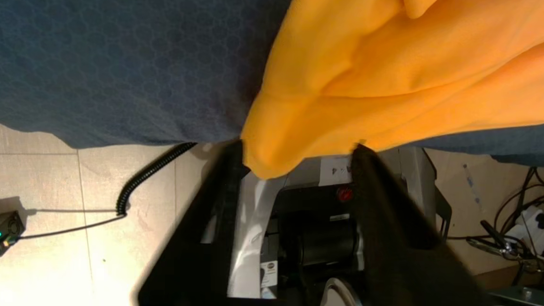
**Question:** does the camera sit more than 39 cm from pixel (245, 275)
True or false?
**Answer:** true

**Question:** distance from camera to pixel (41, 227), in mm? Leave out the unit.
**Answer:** 657

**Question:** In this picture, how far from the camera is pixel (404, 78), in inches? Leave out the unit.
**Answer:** 5.1

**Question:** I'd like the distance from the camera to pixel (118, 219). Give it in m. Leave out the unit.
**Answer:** 0.700

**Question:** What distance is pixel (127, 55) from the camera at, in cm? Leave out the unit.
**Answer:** 12.7

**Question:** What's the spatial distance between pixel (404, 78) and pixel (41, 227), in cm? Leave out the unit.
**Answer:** 78.8

